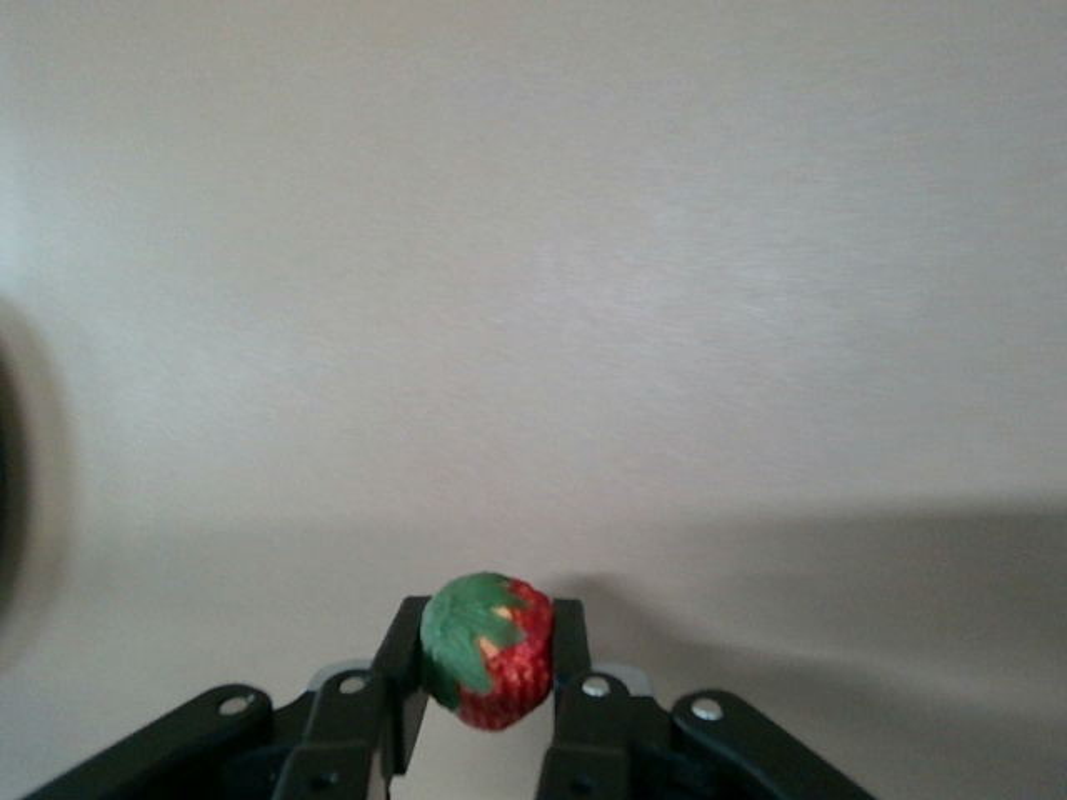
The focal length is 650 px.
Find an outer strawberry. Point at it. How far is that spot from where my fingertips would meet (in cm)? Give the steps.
Where the fingertips would meet: pixel (495, 637), depth ≈ 16.4 cm
Outer strawberry: pixel (487, 624), depth ≈ 13.2 cm
Ahead = object depth - fingertip depth = 13.2 - 16.4 = -3.2 cm
Right of the fingertips ≈ 0.1 cm
Down from the fingertips ≈ -1.4 cm
Total distance = √(ahead² + right² + down²) = √((-3.2)² + 0.1² + (-1.4)²) = 3.5 cm
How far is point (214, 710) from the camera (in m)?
0.107
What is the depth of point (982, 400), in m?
0.140
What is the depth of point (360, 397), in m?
0.213
